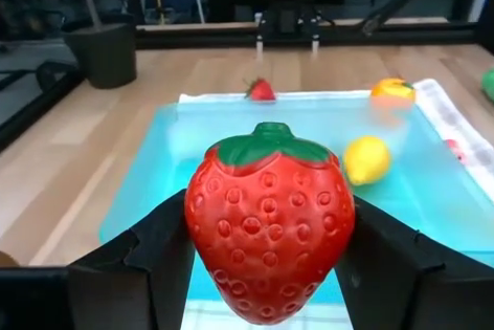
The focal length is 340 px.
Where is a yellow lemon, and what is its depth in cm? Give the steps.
Location: (367, 158)
Endpoints: (360, 137), (374, 181)
Size in pixels = √((374 − 360)² + (181 − 137)²) = 46 px
True size ≈ 4.3 cm
Depth = focal length × true size ÷ size in pixels = 340 × 4.3 ÷ 46 = 31.8 cm
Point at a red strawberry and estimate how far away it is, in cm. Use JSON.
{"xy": [269, 205], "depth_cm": 6.9}
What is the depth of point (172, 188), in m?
0.35
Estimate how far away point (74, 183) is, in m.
0.37
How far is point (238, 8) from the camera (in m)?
0.98
